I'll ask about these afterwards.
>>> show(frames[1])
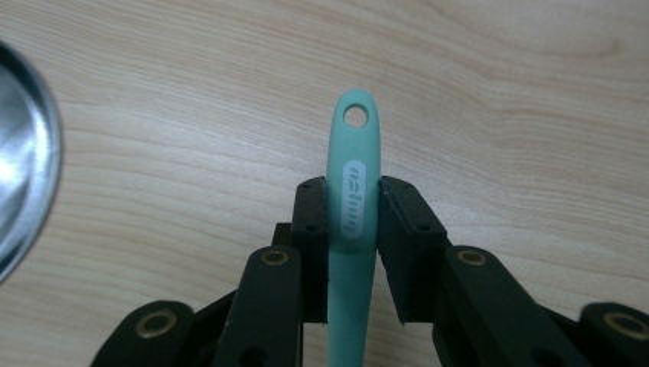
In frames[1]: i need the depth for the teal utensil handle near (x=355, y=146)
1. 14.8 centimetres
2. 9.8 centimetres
2

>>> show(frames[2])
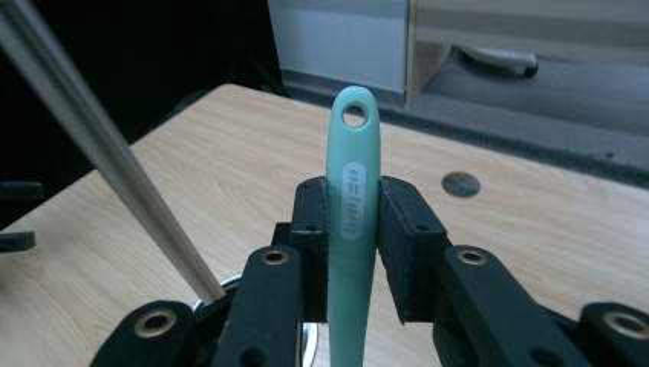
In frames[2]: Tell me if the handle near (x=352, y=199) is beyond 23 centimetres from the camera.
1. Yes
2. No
2

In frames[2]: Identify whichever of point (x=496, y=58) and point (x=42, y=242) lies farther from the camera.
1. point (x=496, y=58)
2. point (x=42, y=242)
1

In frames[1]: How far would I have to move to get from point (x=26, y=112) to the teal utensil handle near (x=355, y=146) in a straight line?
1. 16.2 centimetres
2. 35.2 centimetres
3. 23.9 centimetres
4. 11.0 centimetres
1

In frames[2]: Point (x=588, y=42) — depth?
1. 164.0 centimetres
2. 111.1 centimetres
2

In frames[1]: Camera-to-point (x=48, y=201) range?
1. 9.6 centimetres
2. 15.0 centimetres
2

